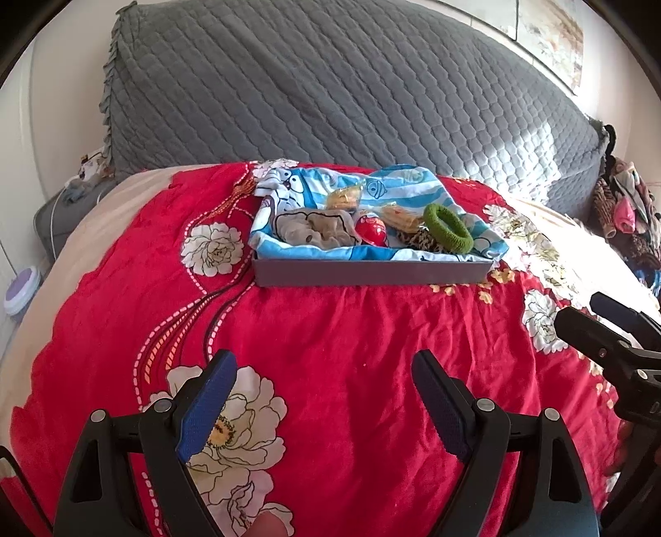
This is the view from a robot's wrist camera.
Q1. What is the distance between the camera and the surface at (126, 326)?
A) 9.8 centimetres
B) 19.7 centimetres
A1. B

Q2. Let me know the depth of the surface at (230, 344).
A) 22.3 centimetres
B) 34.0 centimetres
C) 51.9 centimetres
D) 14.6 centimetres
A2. A

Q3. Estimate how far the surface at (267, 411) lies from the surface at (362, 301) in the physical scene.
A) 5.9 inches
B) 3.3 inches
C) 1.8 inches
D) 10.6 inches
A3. A

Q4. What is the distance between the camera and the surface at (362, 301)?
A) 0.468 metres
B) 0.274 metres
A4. B

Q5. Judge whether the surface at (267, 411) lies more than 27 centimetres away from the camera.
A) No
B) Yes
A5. A

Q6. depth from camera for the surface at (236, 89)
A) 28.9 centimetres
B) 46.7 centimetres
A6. B

